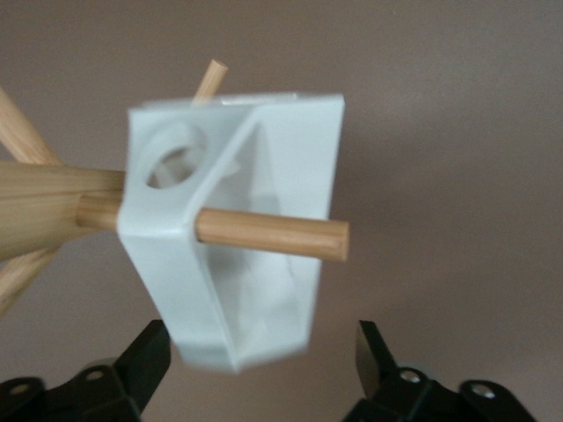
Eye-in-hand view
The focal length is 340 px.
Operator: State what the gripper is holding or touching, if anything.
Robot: The gripper's fingers are apart and it does not appear to be holding anything.
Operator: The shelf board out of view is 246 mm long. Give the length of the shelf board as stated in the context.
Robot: The shelf board is 246 mm long.
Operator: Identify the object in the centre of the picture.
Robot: A white, angular hollow object
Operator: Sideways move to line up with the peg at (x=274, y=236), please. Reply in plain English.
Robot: Best guess: 0.8cm right.
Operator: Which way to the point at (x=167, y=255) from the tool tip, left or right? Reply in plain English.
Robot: Left, that's it.
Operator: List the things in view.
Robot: A wooden stand with pegs, a white hollow object hanging on it, two black gripper fingers and a plain brownish-grey background surface are in view.
